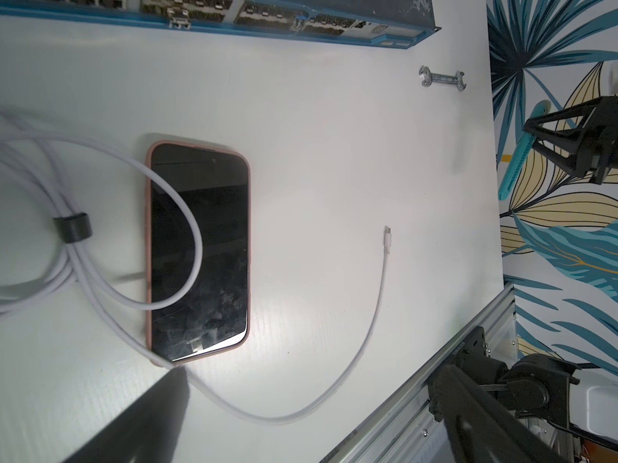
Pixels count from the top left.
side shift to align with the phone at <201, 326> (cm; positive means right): -8
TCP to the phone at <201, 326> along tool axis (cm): 8
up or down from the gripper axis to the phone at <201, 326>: down
